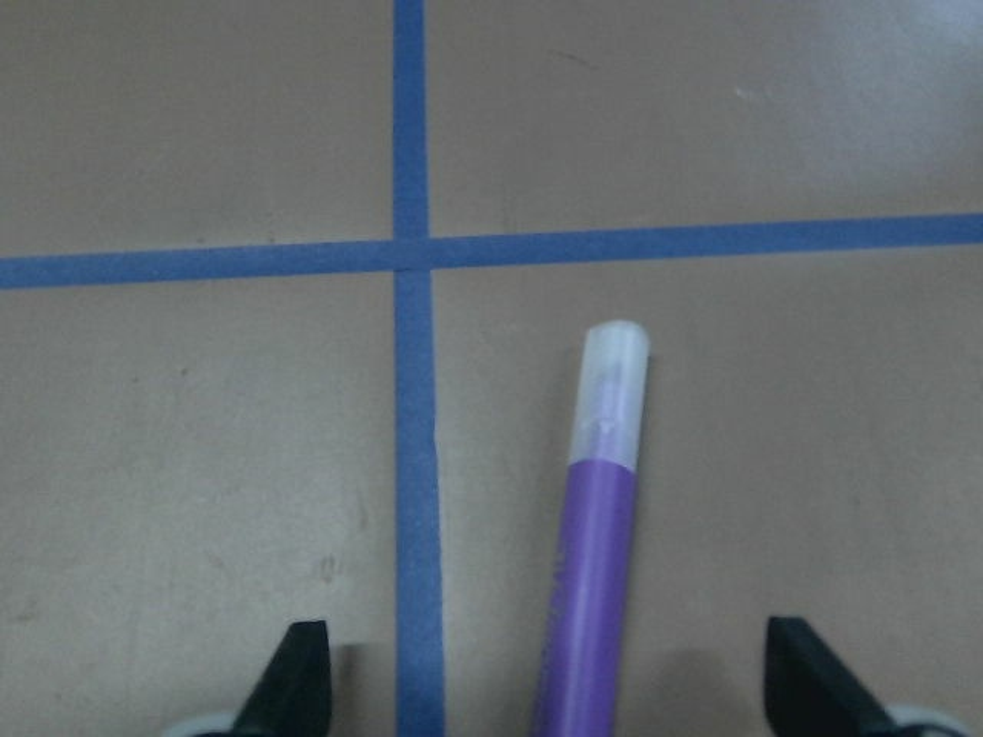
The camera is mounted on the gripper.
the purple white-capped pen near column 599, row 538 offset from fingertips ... Right 0.010 metres, up 0.022 metres, back 0.005 metres.
